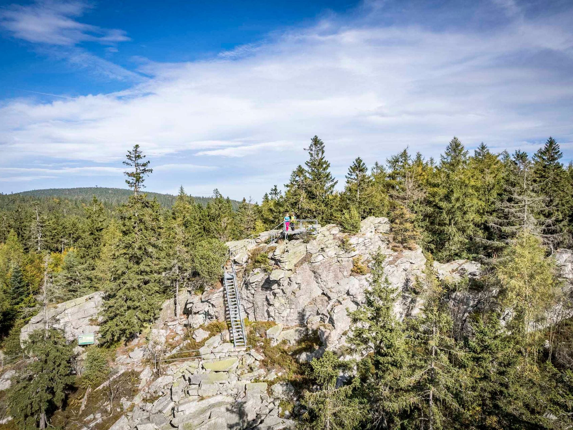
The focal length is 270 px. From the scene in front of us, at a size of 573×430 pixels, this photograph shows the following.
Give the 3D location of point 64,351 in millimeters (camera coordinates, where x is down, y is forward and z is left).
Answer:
(10817, 21324, 17603)

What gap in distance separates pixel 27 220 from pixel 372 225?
306 feet

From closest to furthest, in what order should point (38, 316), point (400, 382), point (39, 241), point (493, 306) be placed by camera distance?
point (400, 382) → point (493, 306) → point (38, 316) → point (39, 241)

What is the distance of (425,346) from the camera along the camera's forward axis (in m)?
14.8

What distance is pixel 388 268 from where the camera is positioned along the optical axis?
80.4 feet

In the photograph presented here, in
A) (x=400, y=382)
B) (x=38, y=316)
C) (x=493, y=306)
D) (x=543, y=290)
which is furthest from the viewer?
(x=38, y=316)

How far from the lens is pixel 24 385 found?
19.2 m

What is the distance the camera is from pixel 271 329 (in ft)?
79.3

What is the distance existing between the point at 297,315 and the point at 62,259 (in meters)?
59.1

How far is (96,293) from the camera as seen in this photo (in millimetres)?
35920

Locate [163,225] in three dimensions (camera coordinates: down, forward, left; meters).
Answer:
(1.32, 32.92, 14.89)

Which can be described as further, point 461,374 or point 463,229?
point 463,229

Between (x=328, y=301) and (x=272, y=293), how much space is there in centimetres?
520

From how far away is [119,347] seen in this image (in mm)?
27230

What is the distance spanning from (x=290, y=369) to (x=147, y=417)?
1005cm

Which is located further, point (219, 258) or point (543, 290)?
point (219, 258)

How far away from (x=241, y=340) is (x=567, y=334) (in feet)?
80.6

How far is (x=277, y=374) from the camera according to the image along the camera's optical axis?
803 inches

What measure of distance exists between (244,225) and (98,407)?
32.0 meters

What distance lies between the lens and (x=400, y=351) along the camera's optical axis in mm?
12794

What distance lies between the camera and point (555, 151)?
3489 cm

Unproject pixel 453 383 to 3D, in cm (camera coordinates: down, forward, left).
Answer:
(763, 1261, -755)

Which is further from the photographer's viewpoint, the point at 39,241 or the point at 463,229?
the point at 39,241
